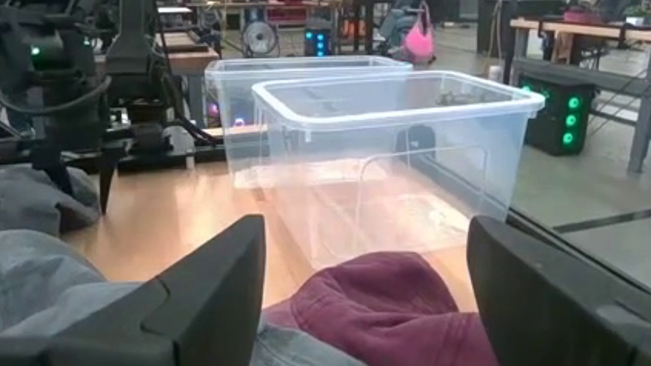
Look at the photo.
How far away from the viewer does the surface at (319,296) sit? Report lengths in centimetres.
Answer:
33.7
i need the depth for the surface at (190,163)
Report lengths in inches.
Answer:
28.4
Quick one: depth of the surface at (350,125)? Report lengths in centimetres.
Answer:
39.7
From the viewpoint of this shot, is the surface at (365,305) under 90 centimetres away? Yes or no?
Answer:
Yes.
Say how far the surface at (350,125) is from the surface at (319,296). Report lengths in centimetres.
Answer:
13.7
